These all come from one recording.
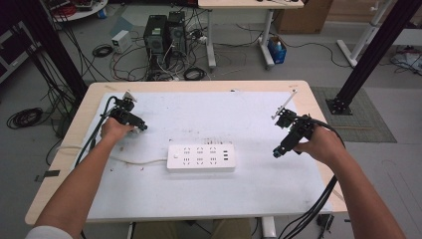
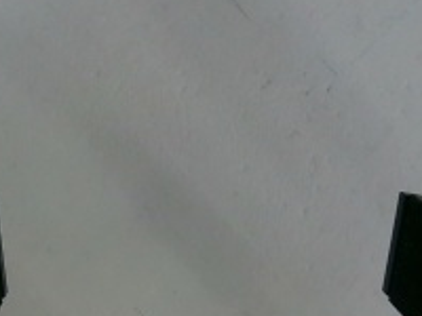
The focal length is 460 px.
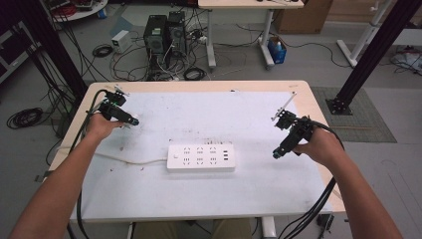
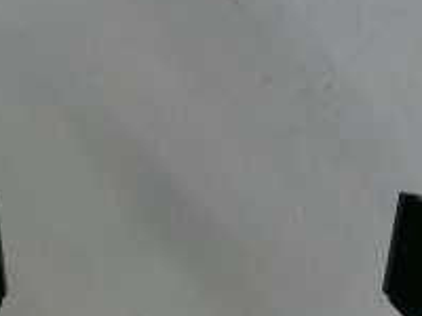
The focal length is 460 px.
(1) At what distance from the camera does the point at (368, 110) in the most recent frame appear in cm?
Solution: About 22.7 centimetres
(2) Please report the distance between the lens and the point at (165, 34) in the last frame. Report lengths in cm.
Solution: About 20.8 centimetres
